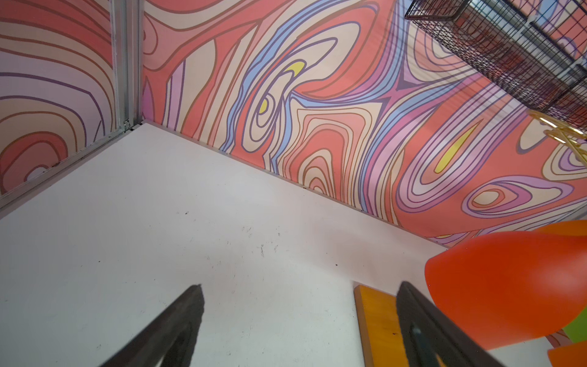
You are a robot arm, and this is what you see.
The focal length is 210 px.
The depth at point (x=195, y=155) is 44.9 cm.
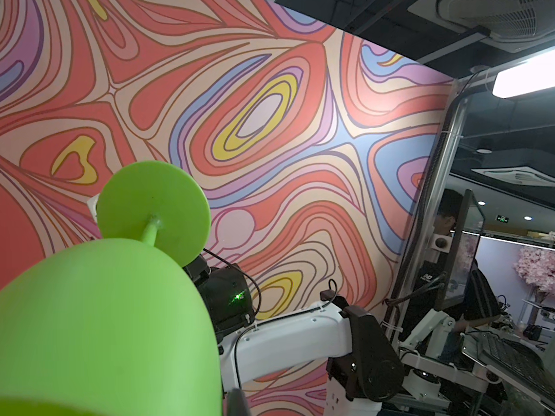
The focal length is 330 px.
The depth at point (x=254, y=120) is 72.5 cm.
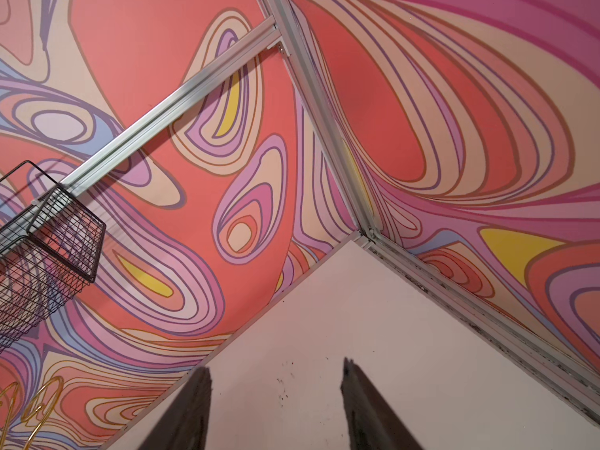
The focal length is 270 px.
The depth at point (x=357, y=104) is 43.9 cm.
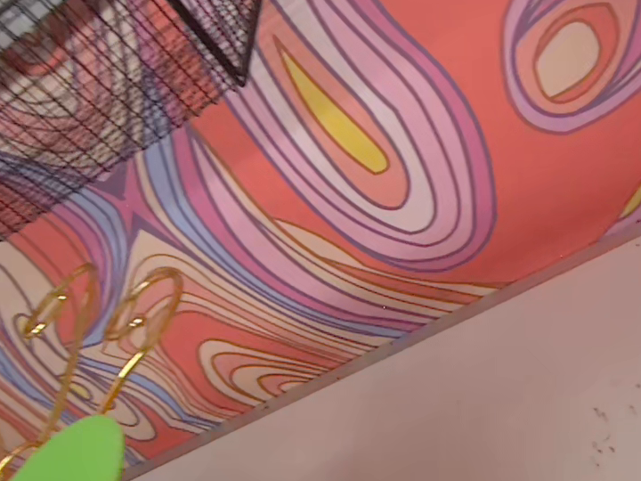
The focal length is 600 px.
The depth at point (x=637, y=131) is 52.1 cm.
